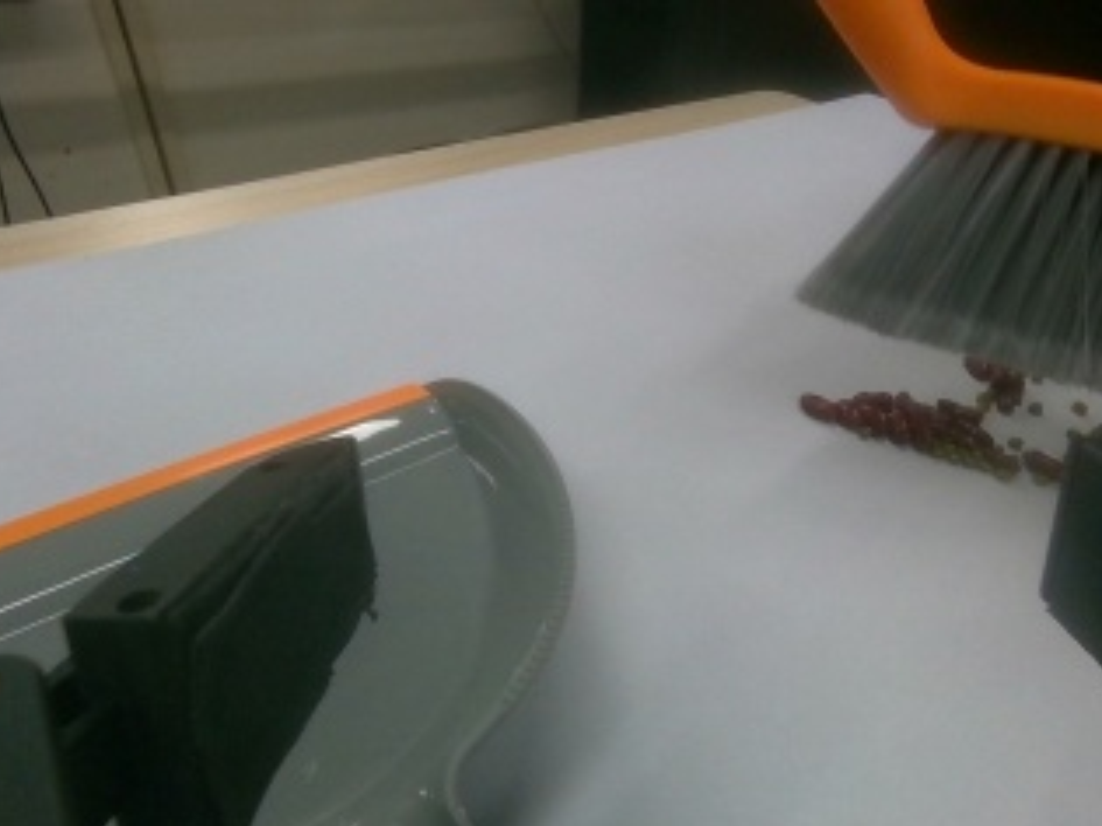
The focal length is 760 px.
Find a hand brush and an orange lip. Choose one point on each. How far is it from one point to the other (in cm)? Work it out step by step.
Hand brush: pixel (991, 264), depth ≈ 21.0 cm
Orange lip: pixel (85, 505), depth ≈ 21.2 cm
Gap across the image ≈ 26.3 cm
Depth gap = 21.2 - 21.0 = 0.2 cm
Distance = sqrt(gap across the image^2 + depth gap^2) = sqrt(26.3^2 + 0.2^2) = 26.3 cm
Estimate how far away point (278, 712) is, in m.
0.071
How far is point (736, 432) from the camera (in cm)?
27.2
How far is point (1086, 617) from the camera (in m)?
0.081
